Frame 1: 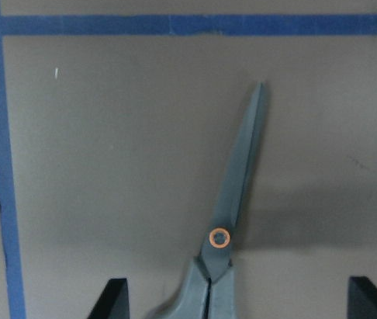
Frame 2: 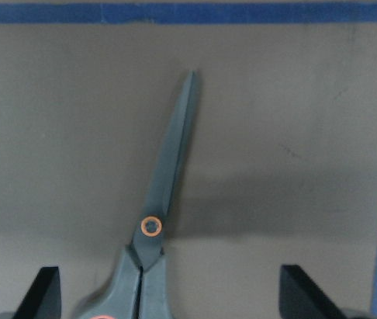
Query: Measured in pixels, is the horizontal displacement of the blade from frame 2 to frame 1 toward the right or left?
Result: right
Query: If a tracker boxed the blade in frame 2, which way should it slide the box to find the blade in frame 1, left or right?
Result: right
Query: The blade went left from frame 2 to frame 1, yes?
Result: no
